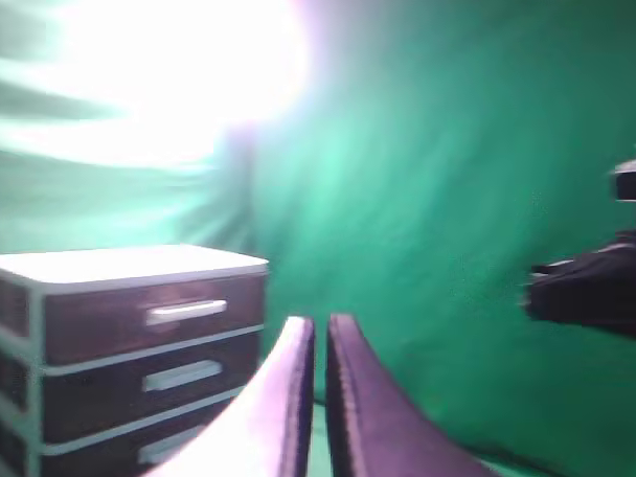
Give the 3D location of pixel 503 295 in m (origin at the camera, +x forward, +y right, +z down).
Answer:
(0.773, 0.275, 0.084)

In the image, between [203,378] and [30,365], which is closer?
[30,365]

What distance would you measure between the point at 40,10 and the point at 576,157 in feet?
2.591

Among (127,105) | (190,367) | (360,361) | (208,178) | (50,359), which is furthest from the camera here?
(208,178)

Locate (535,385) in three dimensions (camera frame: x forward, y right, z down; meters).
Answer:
(0.759, 0.313, 0.211)

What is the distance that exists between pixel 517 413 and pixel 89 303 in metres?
0.616

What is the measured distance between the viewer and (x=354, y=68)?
899mm

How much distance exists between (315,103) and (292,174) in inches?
5.70

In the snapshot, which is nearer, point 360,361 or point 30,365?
point 360,361

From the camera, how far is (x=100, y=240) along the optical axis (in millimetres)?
849

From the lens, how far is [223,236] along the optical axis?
3.449 feet

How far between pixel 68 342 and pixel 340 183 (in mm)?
519

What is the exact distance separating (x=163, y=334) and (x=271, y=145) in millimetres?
477

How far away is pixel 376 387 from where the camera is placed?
0.087 metres

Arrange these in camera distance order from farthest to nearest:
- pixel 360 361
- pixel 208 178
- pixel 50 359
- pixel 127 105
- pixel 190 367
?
pixel 208 178, pixel 127 105, pixel 190 367, pixel 50 359, pixel 360 361

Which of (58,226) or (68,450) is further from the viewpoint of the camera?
(58,226)

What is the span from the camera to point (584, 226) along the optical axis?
27.51 inches

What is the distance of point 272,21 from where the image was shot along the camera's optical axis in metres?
0.998

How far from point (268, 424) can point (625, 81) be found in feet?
2.425

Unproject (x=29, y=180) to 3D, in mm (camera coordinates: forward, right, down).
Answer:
(755, -422, -85)

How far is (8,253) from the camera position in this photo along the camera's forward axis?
73.7 centimetres

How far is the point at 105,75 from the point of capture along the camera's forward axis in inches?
32.50

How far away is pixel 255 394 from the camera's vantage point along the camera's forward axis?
83mm
